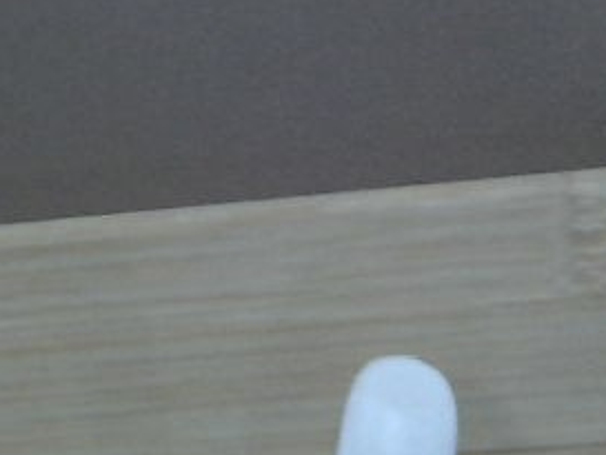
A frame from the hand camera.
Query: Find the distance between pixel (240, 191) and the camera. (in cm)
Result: 18.1 cm
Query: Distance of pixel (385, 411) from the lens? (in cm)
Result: 15.2 cm
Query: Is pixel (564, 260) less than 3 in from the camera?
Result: no
